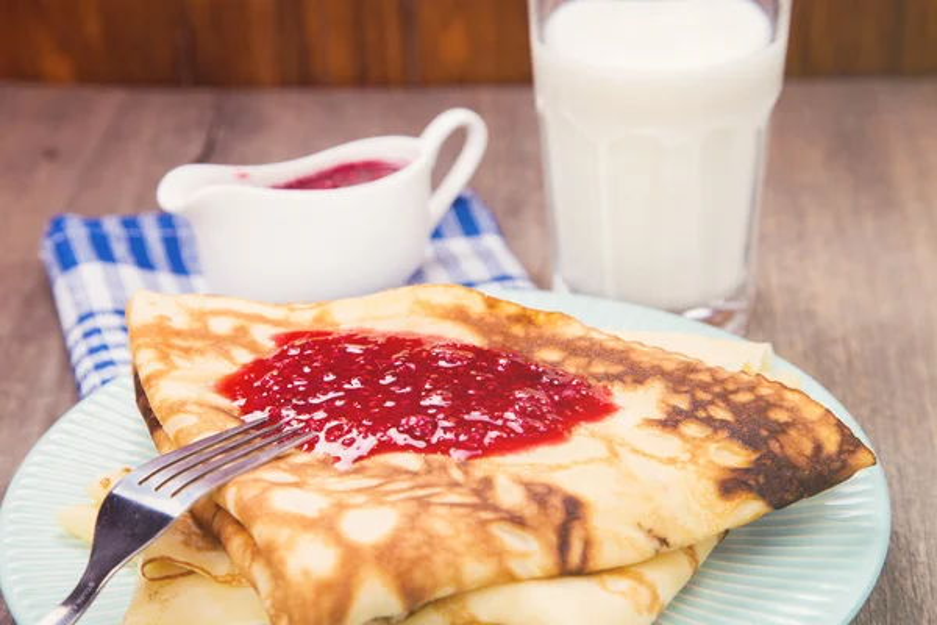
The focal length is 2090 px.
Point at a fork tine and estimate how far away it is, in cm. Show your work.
Location: (222, 461)
Opposite edges: (160, 489), (299, 427)
Span in pixels = √((299 − 160)² + (489 − 427)²) = 152 px
Real span ≈ 4.1 cm
Distance from the camera = focal length × real span ÷ span in pixels = 2090 × 4.1 ÷ 152 = 56.4 cm
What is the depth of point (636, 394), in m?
0.60
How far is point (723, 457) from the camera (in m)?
0.57
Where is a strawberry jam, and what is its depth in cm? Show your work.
Location: (411, 394)
Opposite edges: (220, 382), (614, 410)
Span in pixels = √((614 − 220)² + (410 − 382)²) = 395 px
Real span ≈ 11.2 cm
Distance from the camera = focal length × real span ÷ span in pixels = 2090 × 11.2 ÷ 395 = 59.3 cm
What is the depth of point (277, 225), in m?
0.72
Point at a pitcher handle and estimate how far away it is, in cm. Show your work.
Location: (461, 160)
Opposite edges: (434, 227), (464, 108)
Span in pixels = √((464 − 434)² + (227 − 108)²) = 123 px
Real span ≈ 4.6 cm
Distance from the camera = focal length × real span ÷ span in pixels = 2090 × 4.6 ÷ 123 = 78.2 cm
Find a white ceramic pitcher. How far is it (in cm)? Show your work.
Location: (322, 221)
Opposite edges: (197, 246), (472, 174)
Span in pixels = √((472 − 197)² + (246 − 174)²) = 284 px
Real span ≈ 9.9 cm
Distance from the camera = focal length × real span ÷ span in pixels = 2090 × 9.9 ÷ 284 = 72.9 cm
